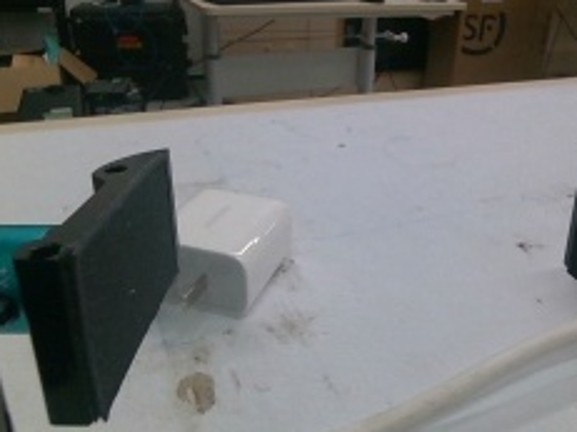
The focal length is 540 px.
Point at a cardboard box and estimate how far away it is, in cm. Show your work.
Location: (488, 43)
Edges: (431, 29), (545, 36)
Apparent size = sqrt((545 - 431)**2 + (36 - 29)**2) = 114 px
Physical size ~ 56.7 cm
Distance from the camera = focal length * physical size / apparent size = 540 * 56.7 / 114 = 268.6 cm
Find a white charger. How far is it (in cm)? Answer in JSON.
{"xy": [233, 225], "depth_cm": 21.4}
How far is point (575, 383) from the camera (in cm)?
18.1
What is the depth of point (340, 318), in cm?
20.8
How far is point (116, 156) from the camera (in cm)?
34.9
